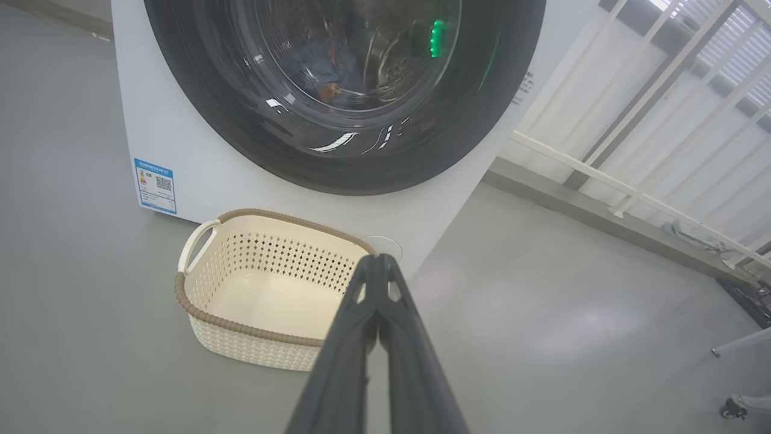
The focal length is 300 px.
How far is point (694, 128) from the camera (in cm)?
121.9
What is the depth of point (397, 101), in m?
0.457
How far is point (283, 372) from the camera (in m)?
0.460
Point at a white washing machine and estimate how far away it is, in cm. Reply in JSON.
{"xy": [322, 110], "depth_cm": 48.7}
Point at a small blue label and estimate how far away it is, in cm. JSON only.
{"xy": [153, 175], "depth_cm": 52.0}
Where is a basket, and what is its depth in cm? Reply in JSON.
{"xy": [261, 285], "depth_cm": 56.3}
